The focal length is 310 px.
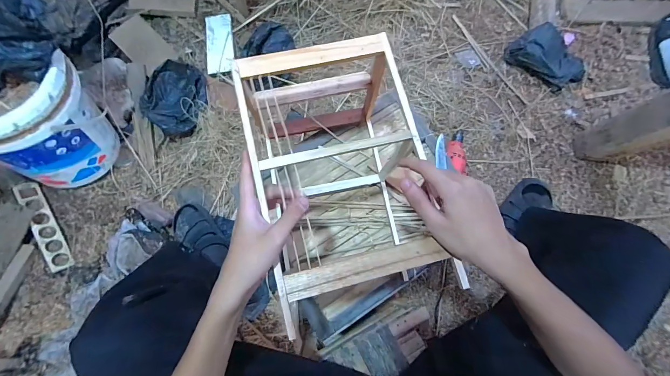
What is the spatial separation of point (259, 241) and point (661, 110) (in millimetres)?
951

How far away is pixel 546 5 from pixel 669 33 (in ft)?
1.430

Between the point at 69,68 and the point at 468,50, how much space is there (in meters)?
1.181

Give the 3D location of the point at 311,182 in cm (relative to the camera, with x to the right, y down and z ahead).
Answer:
(-4.7, -1.0, 62.1)

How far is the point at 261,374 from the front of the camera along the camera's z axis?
0.455m

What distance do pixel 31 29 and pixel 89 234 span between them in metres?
0.558

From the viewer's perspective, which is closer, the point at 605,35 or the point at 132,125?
the point at 132,125

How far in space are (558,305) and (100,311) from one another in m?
0.549

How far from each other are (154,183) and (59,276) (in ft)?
1.149

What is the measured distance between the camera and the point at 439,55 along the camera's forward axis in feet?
3.610

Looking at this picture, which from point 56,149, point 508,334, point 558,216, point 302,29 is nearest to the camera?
point 508,334

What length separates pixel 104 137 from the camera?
0.911 m

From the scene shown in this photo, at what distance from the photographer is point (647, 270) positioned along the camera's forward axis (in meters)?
0.433

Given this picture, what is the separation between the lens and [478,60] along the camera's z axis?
1.086 metres

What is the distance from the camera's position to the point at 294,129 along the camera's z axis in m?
0.603

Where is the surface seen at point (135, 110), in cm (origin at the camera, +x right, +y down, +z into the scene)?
(-63.3, -24.7, 98.2)

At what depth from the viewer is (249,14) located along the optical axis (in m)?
1.101

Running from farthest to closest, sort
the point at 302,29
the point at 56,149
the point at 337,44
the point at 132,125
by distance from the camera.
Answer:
the point at 302,29
the point at 132,125
the point at 56,149
the point at 337,44

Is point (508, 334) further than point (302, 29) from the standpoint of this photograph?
No

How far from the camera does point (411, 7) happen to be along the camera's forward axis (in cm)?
110.8

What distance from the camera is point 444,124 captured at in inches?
39.88

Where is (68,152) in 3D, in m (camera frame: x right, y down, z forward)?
(-0.693, -0.093, 0.807)

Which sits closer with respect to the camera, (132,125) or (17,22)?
(17,22)
